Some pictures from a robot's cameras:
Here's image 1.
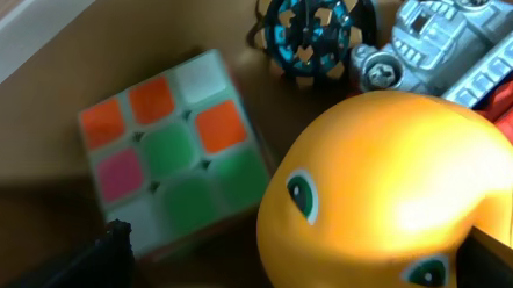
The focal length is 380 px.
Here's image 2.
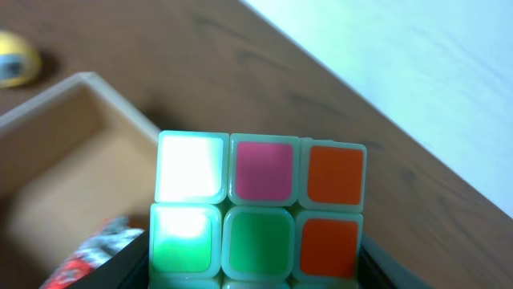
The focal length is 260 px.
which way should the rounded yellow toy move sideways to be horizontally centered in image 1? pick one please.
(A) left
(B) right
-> (A)
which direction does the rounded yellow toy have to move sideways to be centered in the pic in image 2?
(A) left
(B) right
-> (B)
